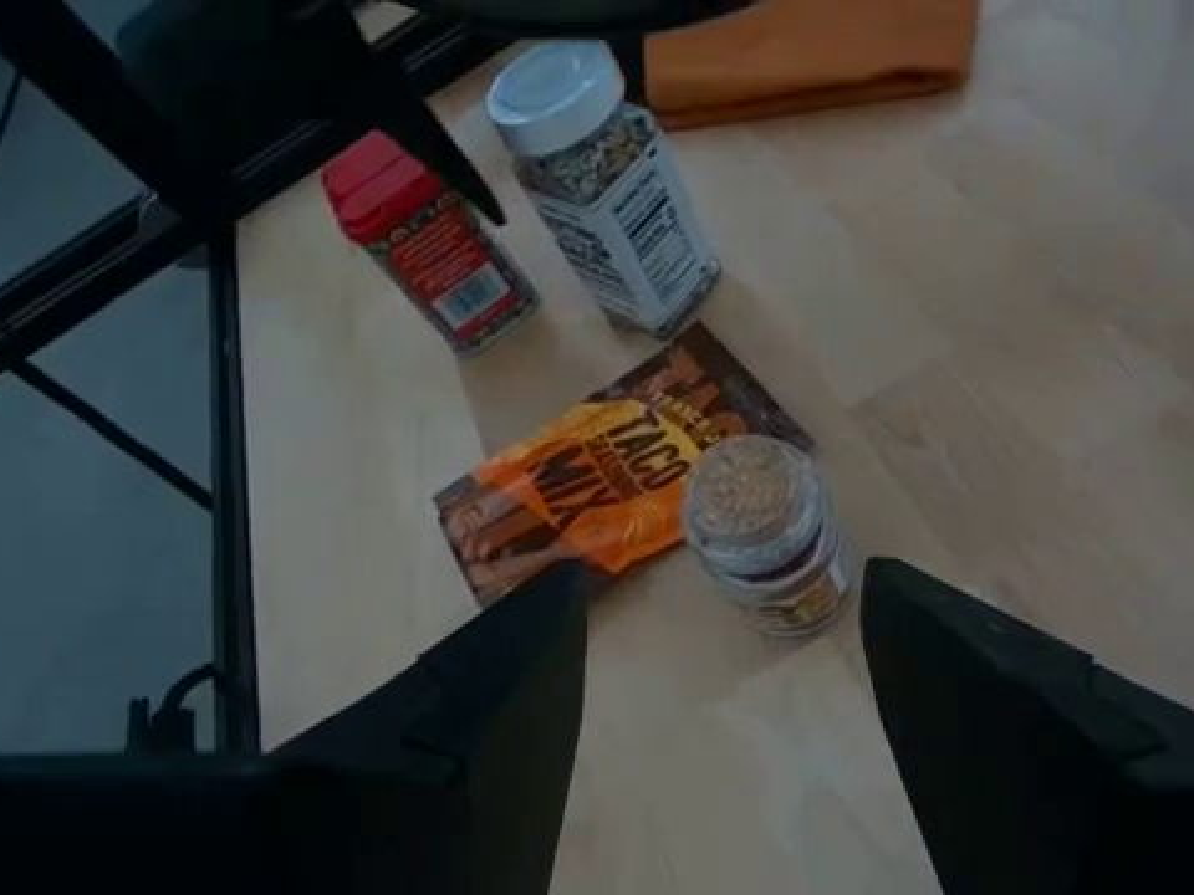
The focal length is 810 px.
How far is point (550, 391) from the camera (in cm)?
33.8
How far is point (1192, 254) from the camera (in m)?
0.26
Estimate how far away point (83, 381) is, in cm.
55.6
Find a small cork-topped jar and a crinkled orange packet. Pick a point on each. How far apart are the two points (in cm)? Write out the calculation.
Small cork-topped jar: at (764, 538), depth ~ 20.4 cm
Crinkled orange packet: at (575, 495), depth ~ 28.3 cm
Difference across the image ~ 5.5 cm
Depth difference = 28.3 - 20.4 = 7.9 cm
Straight-line distance = sqrt(difference across the image**2 + depth difference**2) = sqrt(5.5**2 + 7.9**2) = 9.6 cm
